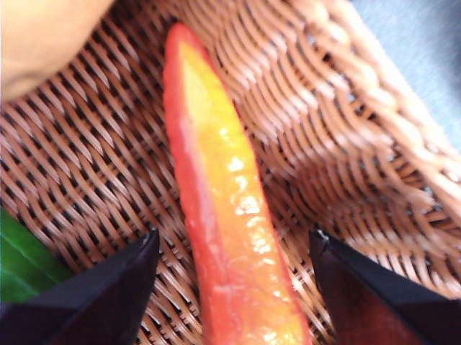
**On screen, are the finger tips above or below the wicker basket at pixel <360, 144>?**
Below.

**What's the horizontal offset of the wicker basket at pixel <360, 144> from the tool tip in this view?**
Right: 0.040 m.

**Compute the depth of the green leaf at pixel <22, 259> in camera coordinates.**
0.113 m.

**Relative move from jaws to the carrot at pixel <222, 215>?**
Left: 0.004 m, up: 0.019 m and back: 0.016 m.

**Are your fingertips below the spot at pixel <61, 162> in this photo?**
Yes.

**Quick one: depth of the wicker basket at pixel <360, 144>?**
0.105 m.

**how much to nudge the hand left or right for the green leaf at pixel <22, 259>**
Left: 0.074 m.

